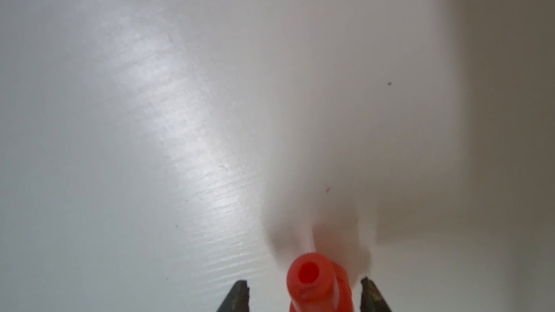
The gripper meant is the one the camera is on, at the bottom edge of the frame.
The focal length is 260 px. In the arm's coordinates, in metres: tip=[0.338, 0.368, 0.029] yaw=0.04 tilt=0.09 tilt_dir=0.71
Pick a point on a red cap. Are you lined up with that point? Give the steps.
Red cap: pixel (320, 308)
Spot straight below the gripper: (307, 299)
Gap right in the picture ≈ 0.005 m
Gap up in the picture ≈ 0.000 m
Picture right, in the arm's axes = (cos(yaw), sin(yaw)) = (cos(0.04), sin(0.04)) = (0.999, 0.040)
Picture up, in the arm's axes = (-sin(yaw), cos(yaw)) = (-0.040, 0.999)
Move = gap right × picture right + gap up × picture up = 0.005 × (0.999, 0.040) + 0.000 × (-0.040, 0.999) = (0.005, 0.000) m
Goal = tip + move = (0.338, 0.368) + (0.005, 0.000) = (0.343, 0.368) m
Distance to move = √(0.005² + 0.000²) = 0.005 m
Lined up (within 0.02 m)? 0.005 < 0.02, so yes
